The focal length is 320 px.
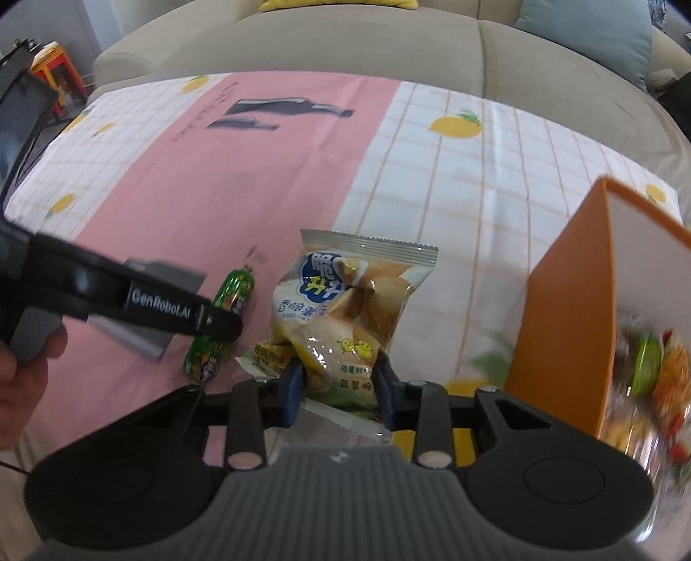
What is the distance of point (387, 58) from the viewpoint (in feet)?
1.438

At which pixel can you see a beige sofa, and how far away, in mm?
(346, 48), 461 mm

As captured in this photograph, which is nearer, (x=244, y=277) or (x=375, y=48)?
(x=244, y=277)

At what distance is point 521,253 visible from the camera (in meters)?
0.246

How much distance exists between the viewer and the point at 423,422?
72 millimetres

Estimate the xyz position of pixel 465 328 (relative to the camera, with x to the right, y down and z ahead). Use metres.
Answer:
(0.088, 0.026, 0.219)

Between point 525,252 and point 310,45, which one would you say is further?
point 310,45

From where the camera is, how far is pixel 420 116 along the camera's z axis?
0.344m

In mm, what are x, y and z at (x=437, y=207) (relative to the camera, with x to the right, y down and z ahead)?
(85, -74, 272)

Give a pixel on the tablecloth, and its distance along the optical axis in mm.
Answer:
[268,181], 296 mm

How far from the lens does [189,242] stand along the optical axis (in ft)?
0.878

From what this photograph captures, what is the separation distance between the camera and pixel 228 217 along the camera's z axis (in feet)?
0.911

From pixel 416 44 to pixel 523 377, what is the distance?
0.600 metres

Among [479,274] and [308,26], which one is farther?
[308,26]

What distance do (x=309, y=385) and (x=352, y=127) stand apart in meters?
0.303

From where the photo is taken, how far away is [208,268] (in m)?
0.253

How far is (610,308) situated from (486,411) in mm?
80

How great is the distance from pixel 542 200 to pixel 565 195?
0.042m

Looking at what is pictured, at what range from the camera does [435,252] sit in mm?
140

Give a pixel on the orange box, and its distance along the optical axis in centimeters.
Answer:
(566,311), 14.3 centimeters
